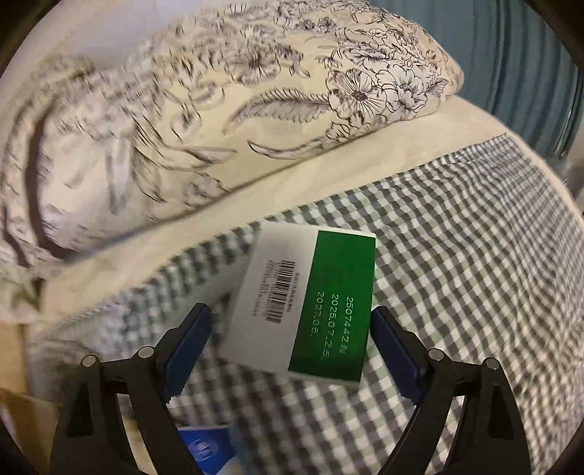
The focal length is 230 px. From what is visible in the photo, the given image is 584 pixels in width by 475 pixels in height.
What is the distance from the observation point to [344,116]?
249mm

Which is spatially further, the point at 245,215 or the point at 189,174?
the point at 245,215

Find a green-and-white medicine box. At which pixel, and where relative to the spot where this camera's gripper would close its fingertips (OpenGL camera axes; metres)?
(311, 307), offset (0.009, 0.005, 0.017)

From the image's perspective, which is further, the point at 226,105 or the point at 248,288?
the point at 226,105

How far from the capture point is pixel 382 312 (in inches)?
3.88

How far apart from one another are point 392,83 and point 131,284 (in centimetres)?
46.5

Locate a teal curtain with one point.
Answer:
(518, 66)

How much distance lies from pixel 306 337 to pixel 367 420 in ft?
0.35

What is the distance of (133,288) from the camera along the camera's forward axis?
0.711ft

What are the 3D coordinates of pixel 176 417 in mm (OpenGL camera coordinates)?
(-107, -158, -142)

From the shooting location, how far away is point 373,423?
0.13m

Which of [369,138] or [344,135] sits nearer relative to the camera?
[344,135]

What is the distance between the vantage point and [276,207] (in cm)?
25.3

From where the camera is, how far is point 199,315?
3.80 inches

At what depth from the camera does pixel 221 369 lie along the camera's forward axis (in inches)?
6.53

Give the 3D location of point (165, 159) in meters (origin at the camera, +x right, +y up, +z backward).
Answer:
(-0.131, 0.089, -0.196)

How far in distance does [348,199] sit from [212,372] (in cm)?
22.3

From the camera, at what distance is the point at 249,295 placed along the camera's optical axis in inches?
4.75

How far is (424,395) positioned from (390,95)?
0.36m
